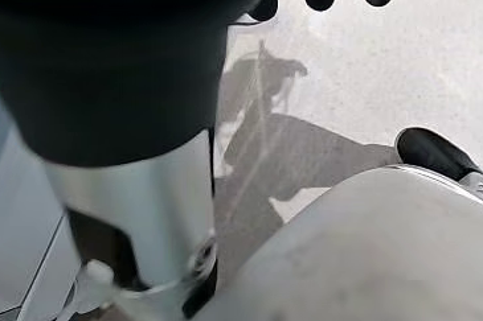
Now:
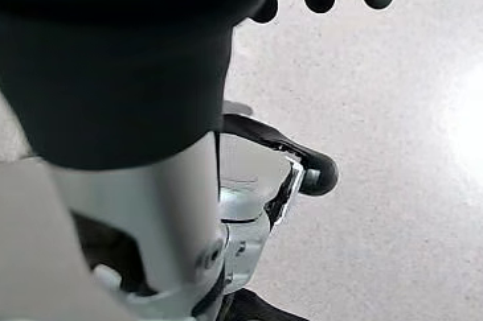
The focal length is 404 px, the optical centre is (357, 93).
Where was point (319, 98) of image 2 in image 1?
out of view
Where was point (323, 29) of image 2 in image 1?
out of view
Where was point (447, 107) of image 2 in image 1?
out of view
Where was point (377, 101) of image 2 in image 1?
out of view
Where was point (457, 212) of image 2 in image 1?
out of view
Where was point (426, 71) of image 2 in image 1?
out of view
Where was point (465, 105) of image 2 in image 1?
out of view
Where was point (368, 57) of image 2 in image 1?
out of view
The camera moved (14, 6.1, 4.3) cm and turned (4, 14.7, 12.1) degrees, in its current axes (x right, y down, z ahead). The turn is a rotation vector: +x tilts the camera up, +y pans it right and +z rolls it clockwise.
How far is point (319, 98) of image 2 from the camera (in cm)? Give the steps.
In image 1: out of view, so can't triangulate
Depth ≈ 63.2 cm
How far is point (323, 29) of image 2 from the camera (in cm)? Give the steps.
In image 1: out of view, so can't triangulate
Depth ≈ 64.4 cm
